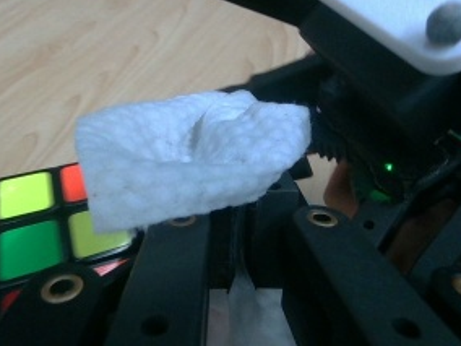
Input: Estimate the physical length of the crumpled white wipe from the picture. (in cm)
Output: Approx. 5.6 cm.
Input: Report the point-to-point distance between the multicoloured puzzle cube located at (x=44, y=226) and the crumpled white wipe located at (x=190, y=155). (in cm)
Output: Approx. 4.6 cm.
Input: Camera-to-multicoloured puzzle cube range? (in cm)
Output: Approx. 9.9 cm.
